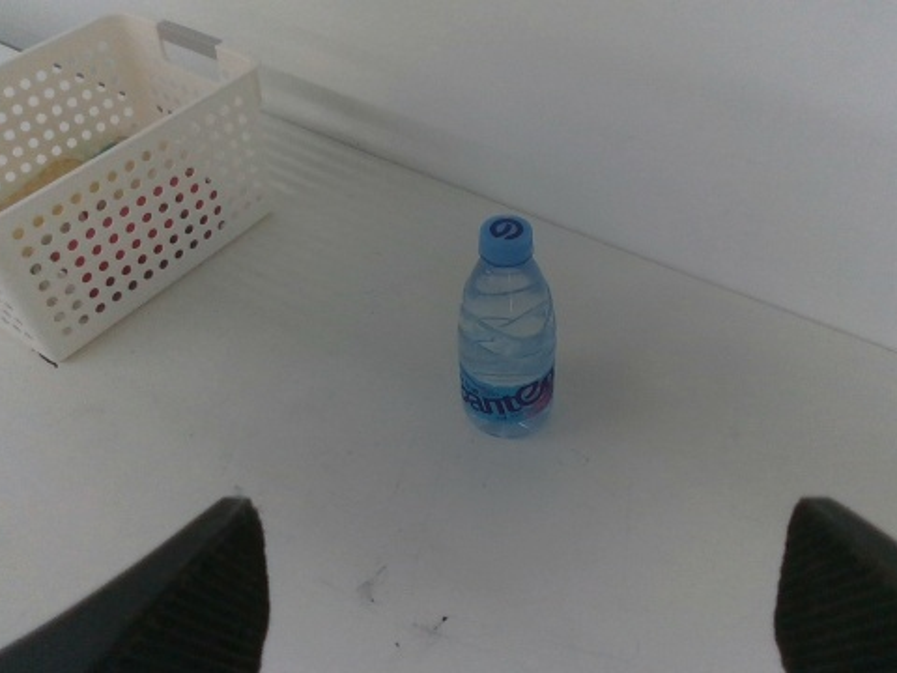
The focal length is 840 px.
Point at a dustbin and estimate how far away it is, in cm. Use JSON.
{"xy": [68, 178], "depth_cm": 56.0}
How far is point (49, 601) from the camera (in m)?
0.514
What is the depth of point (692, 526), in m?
0.548
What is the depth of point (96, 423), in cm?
60.8
